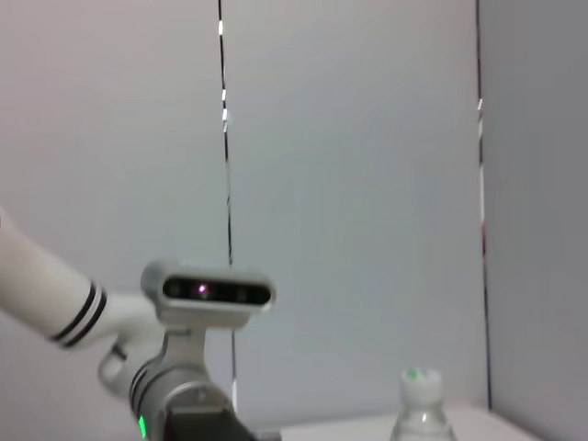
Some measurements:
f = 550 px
(1) what is distance of the point at 288,175 to the camera
Measure in centimeters. Roughly is fine. Tell me briefly.
Solution: 84 cm, roughly.
(2) distance from camera to the point at 435,90, in centimeters? Roughly is fine. Tell me briefly.
Solution: I'd estimate 88 cm.
(3) Could you estimate how far the point at 487,45 is from the camera, in centimeters? Roughly is fine. Tell me briefly.
Solution: The depth is 87 cm.
(4) depth from camera for the point at 487,32
Measure in centimeters. Roughly is fine. Tell me briefly.
Solution: Somewhere near 86 cm.
(5) What's the depth to the point at 112,191, in centimeters? Roughly is fine. Tell me briefly.
Solution: 79 cm or so.
(6) How far back from the lens is the point at 84,69, in centimeters? Roughly is fine. Tell me briefly.
Solution: Roughly 78 cm.
